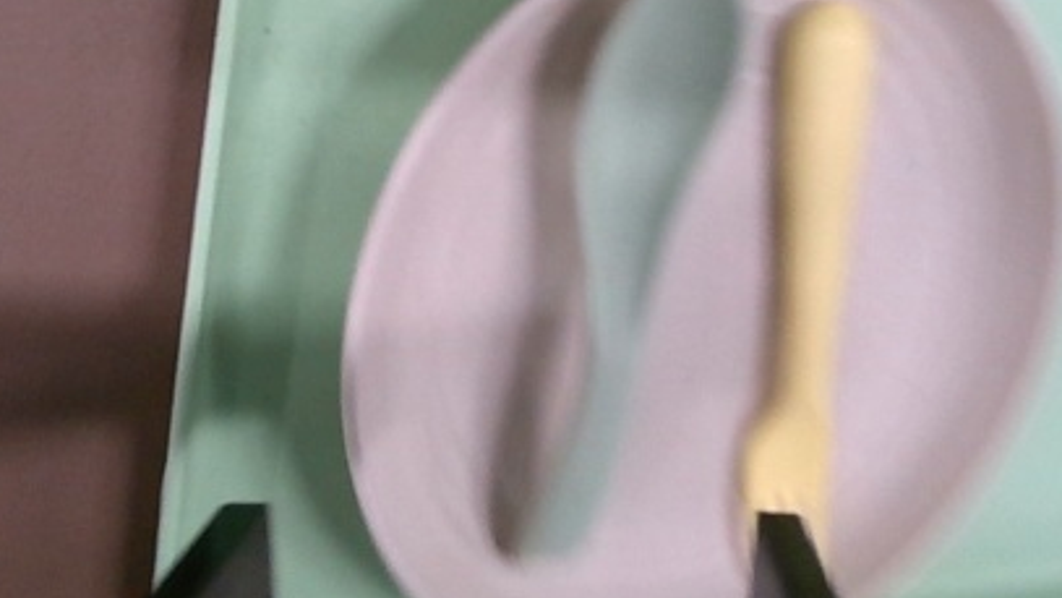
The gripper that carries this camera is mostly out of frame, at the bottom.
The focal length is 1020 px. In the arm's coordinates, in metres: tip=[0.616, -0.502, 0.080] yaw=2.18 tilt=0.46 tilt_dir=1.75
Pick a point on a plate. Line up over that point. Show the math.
Plate: at (465, 319)
Spot straight below the gripper: (412, 429)
Gap right in the image ≈ 0.014 m
Gap up in the image ≈ 0.021 m
Image right, in the arm's axes = (cos(yaw), sin(yaw)) = (cos(2.18), sin(2.18)) = (-0.572, 0.820)
Image up, in the arm's axes = (-sin(yaw), cos(yaw)) = (-0.820, -0.572)
Move = gap right × image right + gap up × image up = 0.014 × (-0.572, 0.820) + 0.021 × (-0.820, -0.572) = (-0.025, -0.001) m
New position = tip + move = (0.616, -0.502) + (-0.025, -0.001) = (0.591, -0.503) m
Length of the move = √((-0.025)² + (-0.001)²) = 0.025 m
Lined up to begin with (within 0.02 m)? 0.025 ≥ 0.02, so no
